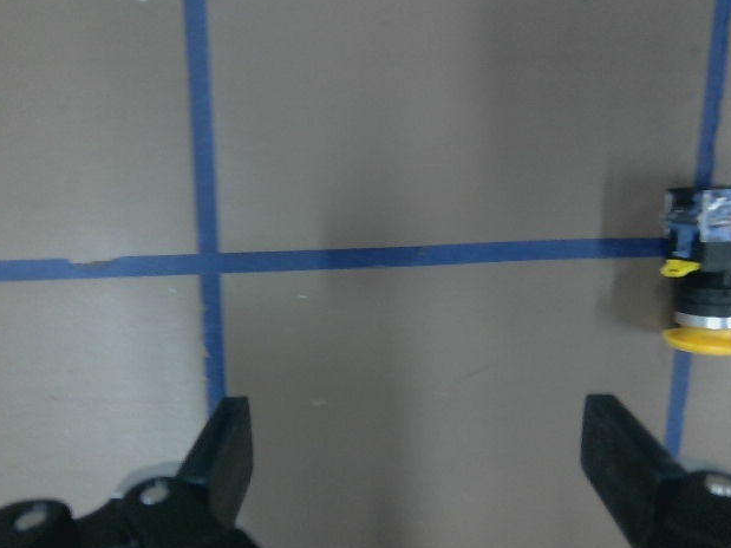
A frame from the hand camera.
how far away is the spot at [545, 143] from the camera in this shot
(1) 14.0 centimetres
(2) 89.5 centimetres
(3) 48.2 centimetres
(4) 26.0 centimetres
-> 4
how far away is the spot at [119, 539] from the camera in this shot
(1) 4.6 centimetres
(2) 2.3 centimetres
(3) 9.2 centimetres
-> 3
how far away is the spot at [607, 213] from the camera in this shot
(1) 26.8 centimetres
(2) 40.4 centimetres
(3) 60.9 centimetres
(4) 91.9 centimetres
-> 1
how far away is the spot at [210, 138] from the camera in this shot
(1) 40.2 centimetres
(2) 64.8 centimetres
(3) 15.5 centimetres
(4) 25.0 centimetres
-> 4
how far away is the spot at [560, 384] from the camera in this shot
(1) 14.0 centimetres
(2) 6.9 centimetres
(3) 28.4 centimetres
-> 3
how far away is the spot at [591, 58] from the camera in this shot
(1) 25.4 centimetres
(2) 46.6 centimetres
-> 1
